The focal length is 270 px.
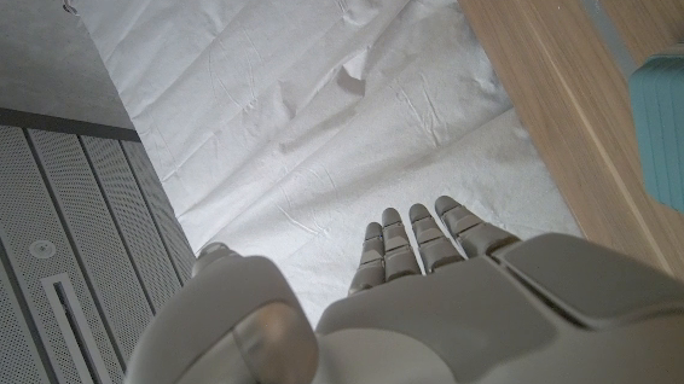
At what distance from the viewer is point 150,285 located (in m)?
1.26

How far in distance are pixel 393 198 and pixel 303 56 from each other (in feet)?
1.27

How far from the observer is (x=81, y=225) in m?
1.13

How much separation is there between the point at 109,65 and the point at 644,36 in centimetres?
117.2

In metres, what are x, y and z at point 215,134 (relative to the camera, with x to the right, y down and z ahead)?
(-0.351, -0.144, 0.734)

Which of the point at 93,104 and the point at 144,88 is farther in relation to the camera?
the point at 93,104

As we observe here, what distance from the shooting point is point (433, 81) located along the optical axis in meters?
0.60

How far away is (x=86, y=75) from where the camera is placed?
1164 mm

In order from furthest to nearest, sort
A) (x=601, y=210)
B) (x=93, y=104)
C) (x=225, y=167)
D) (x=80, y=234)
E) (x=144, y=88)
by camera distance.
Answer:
(x=93, y=104) → (x=80, y=234) → (x=144, y=88) → (x=225, y=167) → (x=601, y=210)

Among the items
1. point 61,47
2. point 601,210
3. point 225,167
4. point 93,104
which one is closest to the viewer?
point 601,210

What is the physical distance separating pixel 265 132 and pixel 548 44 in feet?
1.89

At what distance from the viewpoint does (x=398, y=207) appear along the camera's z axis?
0.59 m

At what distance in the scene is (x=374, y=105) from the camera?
62.6 cm

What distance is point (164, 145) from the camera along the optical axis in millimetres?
778

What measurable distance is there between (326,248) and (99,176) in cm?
137.4

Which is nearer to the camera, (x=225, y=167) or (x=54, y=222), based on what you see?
(x=225, y=167)

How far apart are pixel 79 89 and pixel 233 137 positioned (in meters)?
1.08

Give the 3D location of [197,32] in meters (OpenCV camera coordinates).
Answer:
(-0.398, -0.401, 0.744)

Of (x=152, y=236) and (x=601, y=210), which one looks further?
(x=152, y=236)

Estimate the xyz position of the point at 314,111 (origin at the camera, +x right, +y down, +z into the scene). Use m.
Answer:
(-0.066, -0.172, 0.641)

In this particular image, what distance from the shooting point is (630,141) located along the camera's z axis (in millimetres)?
316

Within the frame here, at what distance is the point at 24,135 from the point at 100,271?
2.045ft

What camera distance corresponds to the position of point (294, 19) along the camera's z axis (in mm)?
663
